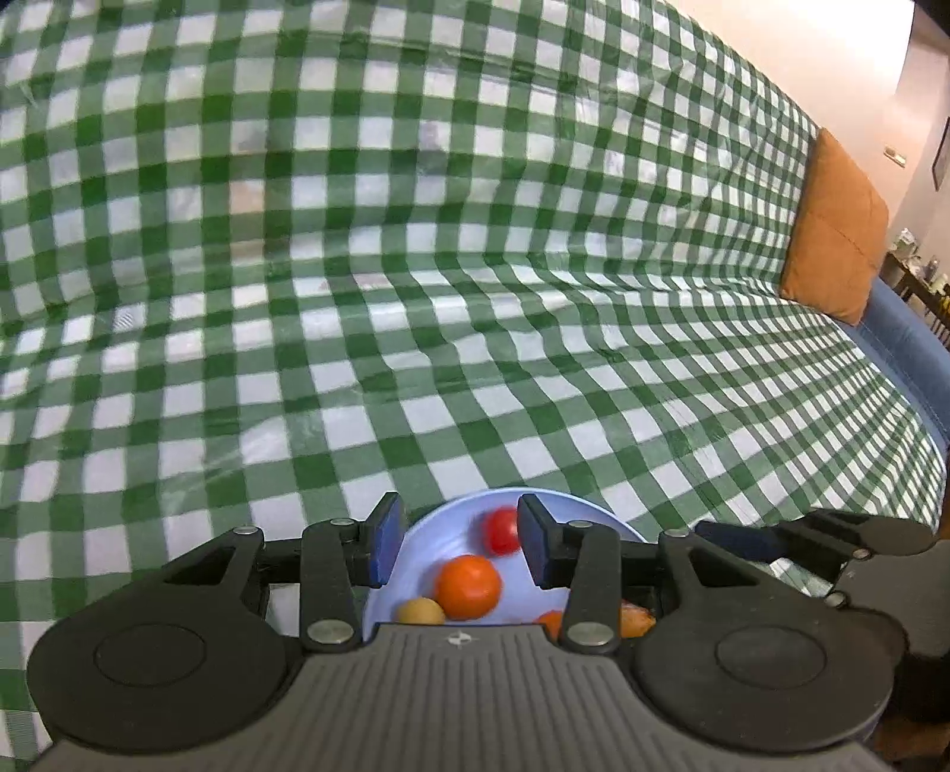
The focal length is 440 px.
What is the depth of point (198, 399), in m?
0.285
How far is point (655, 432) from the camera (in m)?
0.373
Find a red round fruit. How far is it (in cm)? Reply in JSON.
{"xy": [499, 526], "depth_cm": 25.3}
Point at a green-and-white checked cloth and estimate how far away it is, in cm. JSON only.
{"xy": [318, 258], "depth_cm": 41.4}
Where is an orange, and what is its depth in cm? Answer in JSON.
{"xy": [466, 582], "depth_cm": 21.8}
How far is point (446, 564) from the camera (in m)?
0.246
